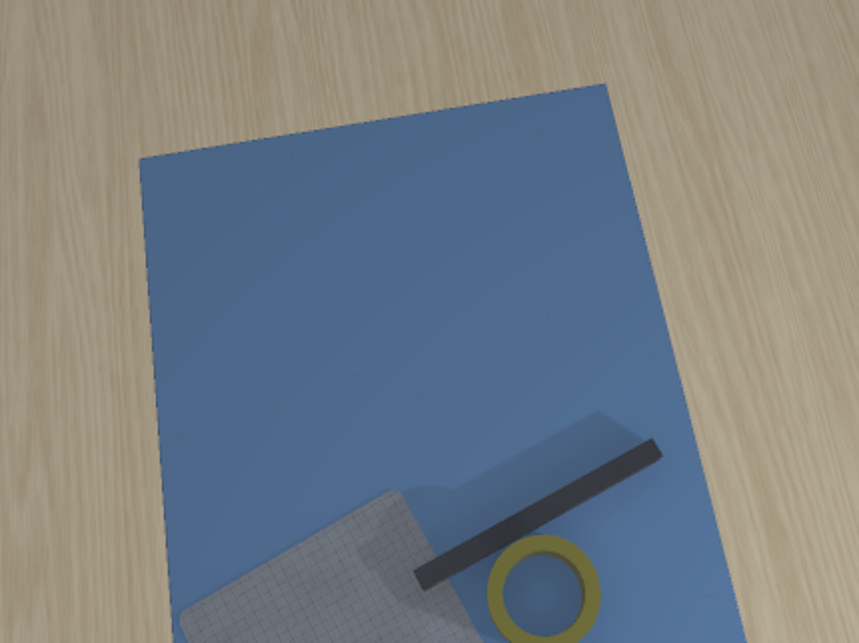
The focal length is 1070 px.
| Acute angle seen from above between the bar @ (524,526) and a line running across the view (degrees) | 27 |
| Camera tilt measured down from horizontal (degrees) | 72 |
